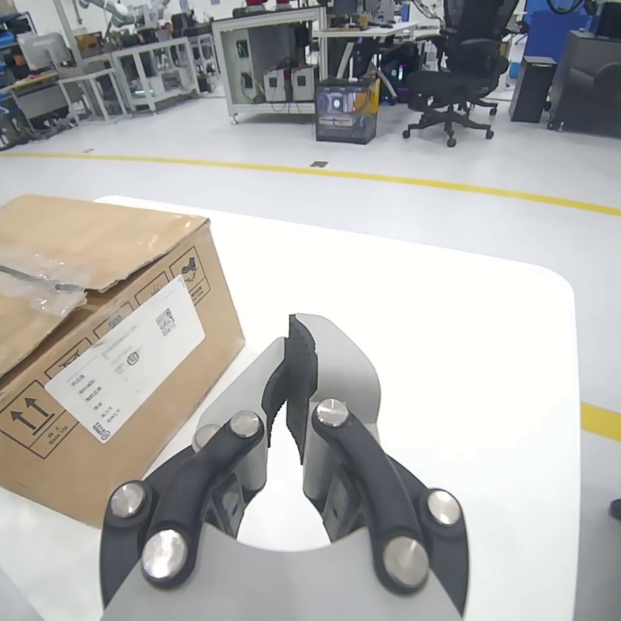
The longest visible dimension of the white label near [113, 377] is 12.6 cm.
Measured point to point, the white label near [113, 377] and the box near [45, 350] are 5.2 cm apart.
